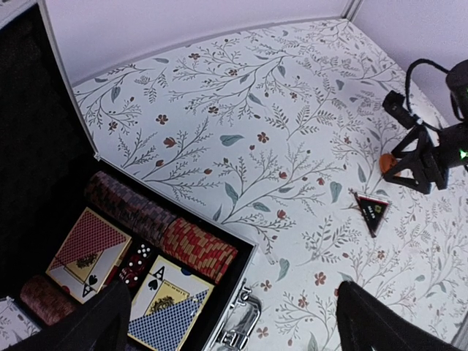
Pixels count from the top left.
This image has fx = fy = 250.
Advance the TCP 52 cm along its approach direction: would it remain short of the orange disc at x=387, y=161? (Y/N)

N.

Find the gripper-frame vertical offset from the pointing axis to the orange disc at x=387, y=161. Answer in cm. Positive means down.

+5.1

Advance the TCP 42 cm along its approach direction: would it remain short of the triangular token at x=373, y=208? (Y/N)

N.

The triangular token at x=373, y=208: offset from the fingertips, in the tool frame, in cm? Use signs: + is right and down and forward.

[+20.1, +9.5, +20.2]

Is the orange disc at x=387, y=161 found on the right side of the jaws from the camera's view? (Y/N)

Y.

